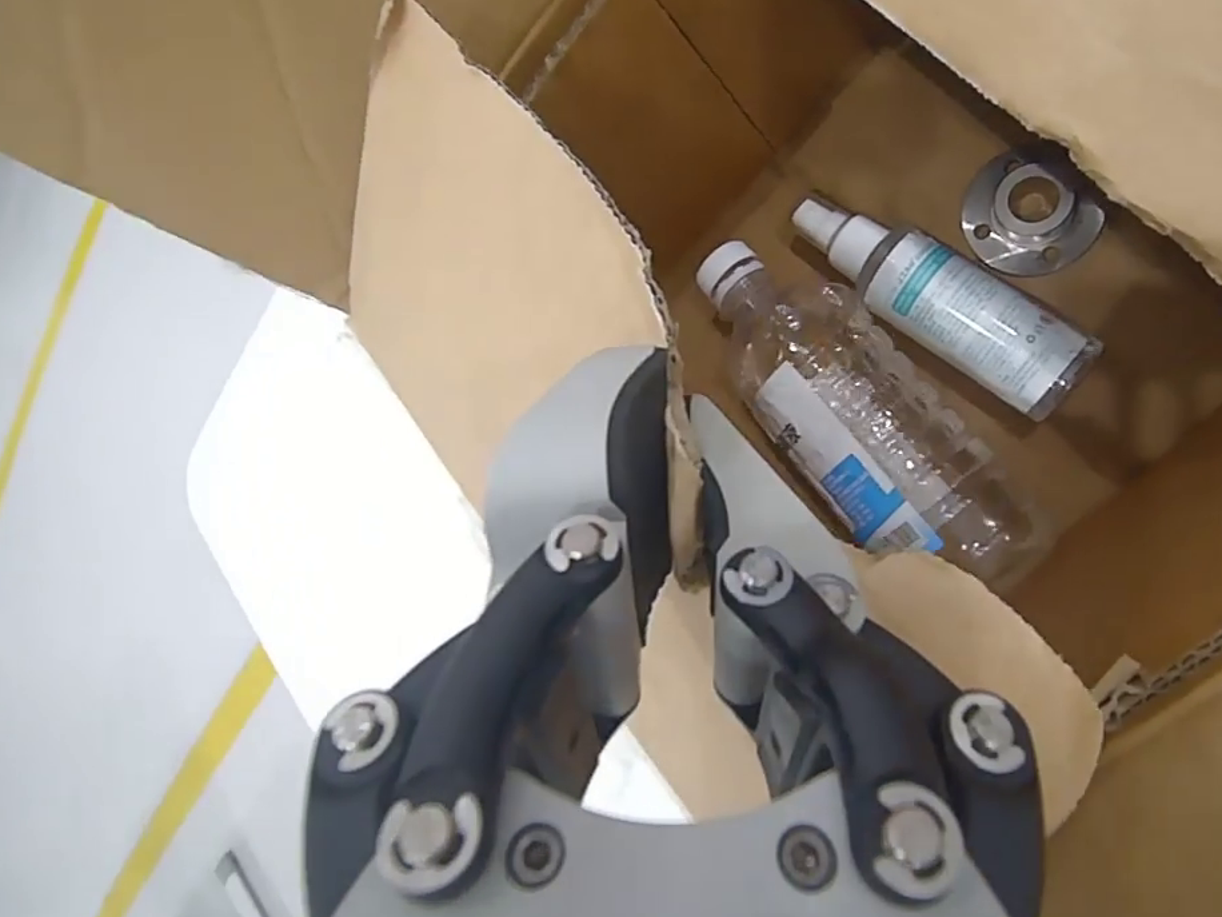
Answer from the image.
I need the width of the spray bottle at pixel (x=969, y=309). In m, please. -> Around 0.038 m across.
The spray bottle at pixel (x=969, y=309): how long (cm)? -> Somewhere around 14.0 cm.
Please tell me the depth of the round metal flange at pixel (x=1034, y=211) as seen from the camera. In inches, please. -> Depth: 10.4 in.
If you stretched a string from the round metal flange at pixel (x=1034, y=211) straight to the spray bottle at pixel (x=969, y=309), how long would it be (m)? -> The distance is about 0.056 m.
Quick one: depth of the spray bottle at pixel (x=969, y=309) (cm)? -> Roughly 25.4 cm from the viewpoint.
